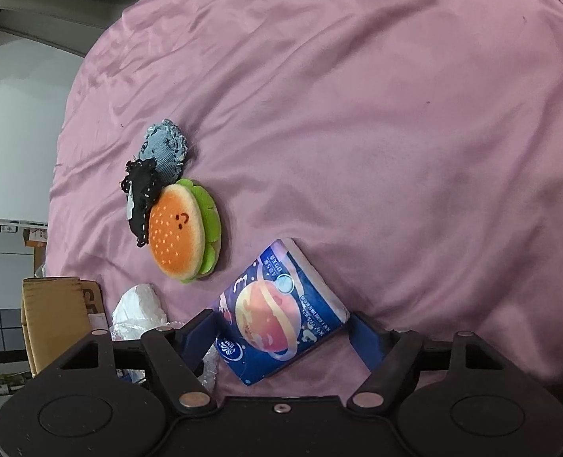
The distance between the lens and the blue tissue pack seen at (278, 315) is 0.128 m.
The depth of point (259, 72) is 0.175 m.
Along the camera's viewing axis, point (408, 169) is 0.125 m out.
